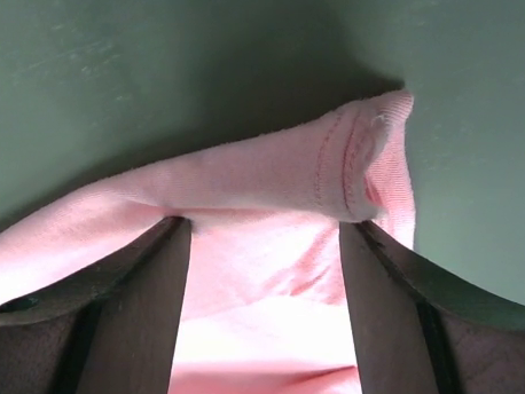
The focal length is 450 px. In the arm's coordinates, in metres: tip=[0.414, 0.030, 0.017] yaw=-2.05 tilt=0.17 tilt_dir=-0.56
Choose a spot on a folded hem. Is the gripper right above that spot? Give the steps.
Folded hem: at (276, 174)
Going straight down, the gripper lands at: (264, 215)
Gap right in the picture ≈ 0.003 m
Gap up in the picture ≈ 0.029 m
Picture right, in the arm's axes = (cos(yaw), sin(yaw)) = (cos(-2.05), sin(-2.05)) = (-0.461, -0.887)
Picture up, in the arm's axes = (-sin(yaw), cos(yaw)) = (0.887, -0.461)
Move = gap right * picture right + gap up * picture up = 0.003 * (-0.461, -0.887) + 0.029 * (0.887, -0.461) = (0.024, -0.016) m
Target = tip + move = (0.414, 0.030) + (0.024, -0.016) = (0.438, 0.014) m
Length of the move = sqrt(0.024^2 + (-0.016)^2) = 0.029 m
Lined up (within 0.02 m)? 0.029 >= 0.02, so no
